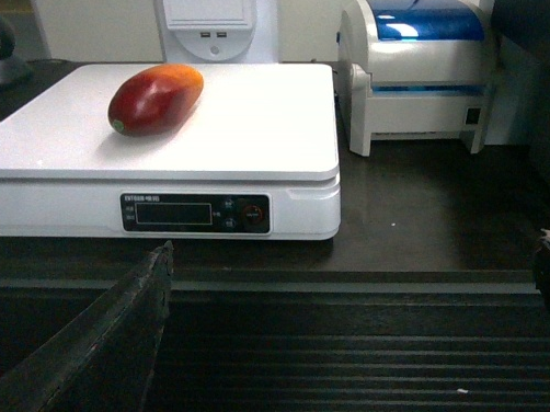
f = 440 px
Suppose the robot is aiming for the receipt printer @ (416, 58) but is positioned above the mango @ (153, 102) by mistake. To fix this, should it move right or left?
right
From the camera's view, which side of the receipt printer @ (416, 58) should I push, left or right, to slide it toward the mango @ (153, 102)?
right
